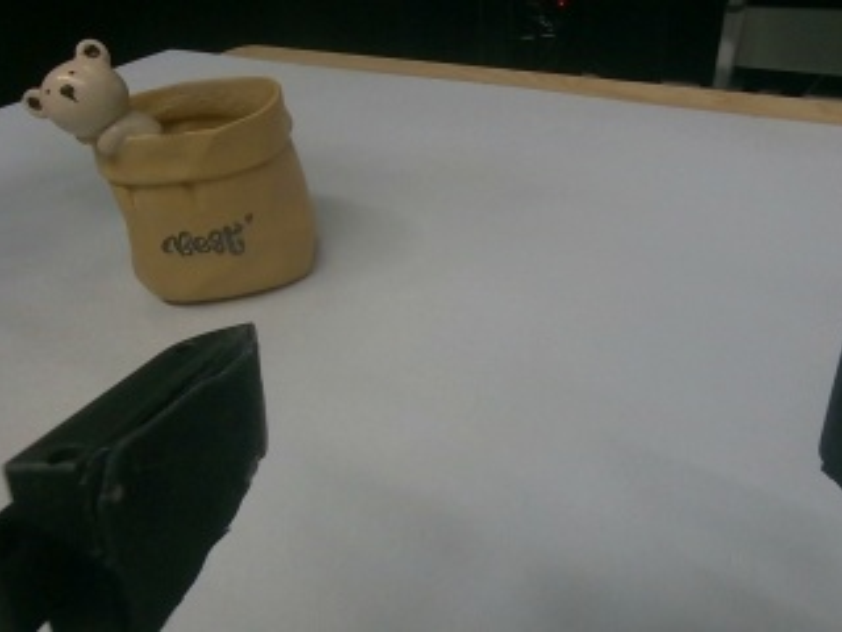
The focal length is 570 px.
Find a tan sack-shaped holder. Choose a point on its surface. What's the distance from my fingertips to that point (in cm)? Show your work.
Where the fingertips would meet: at (528, 349), depth ~ 11.2 cm
Tan sack-shaped holder: at (206, 180), depth ~ 22.0 cm
Forward = object depth - fingertip depth = 22.0 - 11.2 = 10.8 cm
Right of the fingertips ~ -11.6 cm
Down from the fingertips ~ -5.9 cm
Straight-line distance = sqrt(forward**2 + right**2 + down**2) = sqrt(10.8**2 + (-11.6)**2 + (-5.9)**2) = 16.9 cm
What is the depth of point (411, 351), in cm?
22.3
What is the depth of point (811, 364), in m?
0.201
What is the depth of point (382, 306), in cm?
24.6
